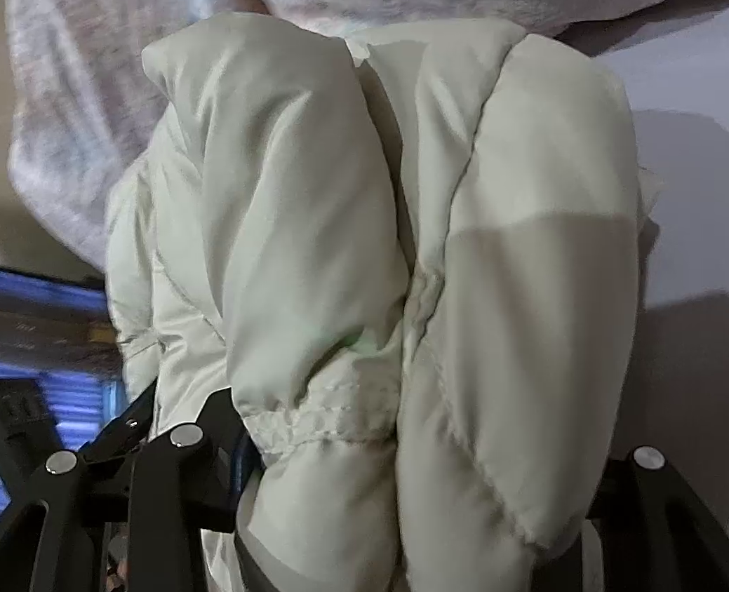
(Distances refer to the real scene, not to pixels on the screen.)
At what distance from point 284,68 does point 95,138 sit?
28.9 centimetres

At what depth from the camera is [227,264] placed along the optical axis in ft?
0.27

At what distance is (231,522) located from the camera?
7.2 cm

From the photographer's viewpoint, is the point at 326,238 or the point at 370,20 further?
the point at 370,20

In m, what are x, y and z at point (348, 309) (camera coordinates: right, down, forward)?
(-0.003, 0.002, 0.070)

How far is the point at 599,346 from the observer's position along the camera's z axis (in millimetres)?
65

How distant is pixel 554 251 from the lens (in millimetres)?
65

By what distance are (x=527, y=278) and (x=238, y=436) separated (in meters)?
0.06

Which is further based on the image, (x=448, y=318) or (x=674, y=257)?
(x=674, y=257)

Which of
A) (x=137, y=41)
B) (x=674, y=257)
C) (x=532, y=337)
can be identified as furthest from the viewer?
(x=137, y=41)

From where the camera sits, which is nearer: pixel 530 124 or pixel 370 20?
pixel 530 124

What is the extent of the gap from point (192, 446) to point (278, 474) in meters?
0.02

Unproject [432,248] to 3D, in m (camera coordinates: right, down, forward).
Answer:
(0.012, -0.008, 0.072)

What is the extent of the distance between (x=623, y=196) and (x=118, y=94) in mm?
302

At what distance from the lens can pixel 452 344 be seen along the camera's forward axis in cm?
6.7

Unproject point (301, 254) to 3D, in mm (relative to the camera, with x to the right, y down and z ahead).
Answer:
(-10, -7, 70)

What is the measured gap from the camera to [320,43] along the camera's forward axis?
76 mm

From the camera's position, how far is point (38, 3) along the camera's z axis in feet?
0.58

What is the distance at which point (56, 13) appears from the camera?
7.28 inches

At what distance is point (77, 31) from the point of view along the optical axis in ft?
0.65

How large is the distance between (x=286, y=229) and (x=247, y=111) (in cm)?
2.4

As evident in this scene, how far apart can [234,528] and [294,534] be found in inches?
0.60

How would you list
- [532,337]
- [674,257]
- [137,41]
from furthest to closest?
1. [137,41]
2. [674,257]
3. [532,337]
